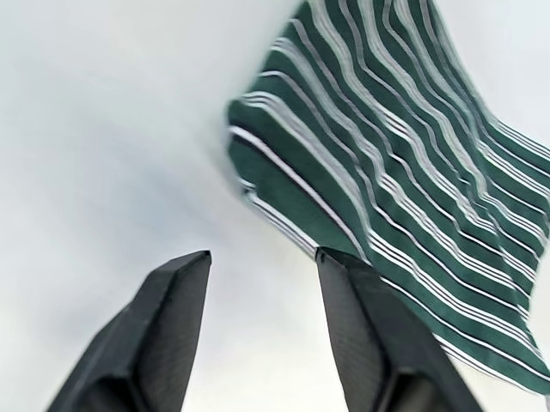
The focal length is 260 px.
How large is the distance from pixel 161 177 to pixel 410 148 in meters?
0.168

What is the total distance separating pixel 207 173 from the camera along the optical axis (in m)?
0.125

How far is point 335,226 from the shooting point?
14.0 centimetres

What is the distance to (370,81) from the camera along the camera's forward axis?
174mm

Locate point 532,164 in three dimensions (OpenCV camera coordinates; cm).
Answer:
(26.0, -6.0, 25.9)

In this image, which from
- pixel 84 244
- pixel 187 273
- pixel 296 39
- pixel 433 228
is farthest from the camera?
pixel 433 228

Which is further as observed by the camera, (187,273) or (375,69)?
(375,69)

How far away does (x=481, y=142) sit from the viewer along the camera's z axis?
22.8 centimetres

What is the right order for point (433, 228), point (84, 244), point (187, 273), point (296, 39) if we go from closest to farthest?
point (187, 273) → point (84, 244) → point (296, 39) → point (433, 228)

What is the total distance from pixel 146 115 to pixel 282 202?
73 millimetres

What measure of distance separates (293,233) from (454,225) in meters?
0.151

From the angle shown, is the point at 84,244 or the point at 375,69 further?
the point at 375,69

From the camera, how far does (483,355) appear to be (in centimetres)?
20.0

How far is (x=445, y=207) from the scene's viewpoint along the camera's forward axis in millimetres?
203

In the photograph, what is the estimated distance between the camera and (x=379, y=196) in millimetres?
173

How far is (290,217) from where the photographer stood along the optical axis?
5.10 inches

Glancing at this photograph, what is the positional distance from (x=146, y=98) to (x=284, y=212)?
81 millimetres

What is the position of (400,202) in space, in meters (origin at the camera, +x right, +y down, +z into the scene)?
(0.089, -0.014, 0.183)

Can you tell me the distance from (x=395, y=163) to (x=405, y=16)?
112 millimetres

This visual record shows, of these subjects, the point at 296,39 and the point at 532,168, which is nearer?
the point at 296,39

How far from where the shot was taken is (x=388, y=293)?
67mm

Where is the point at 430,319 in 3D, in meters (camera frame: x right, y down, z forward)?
(0.115, 0.070, 0.190)

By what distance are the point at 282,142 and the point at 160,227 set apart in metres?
0.069
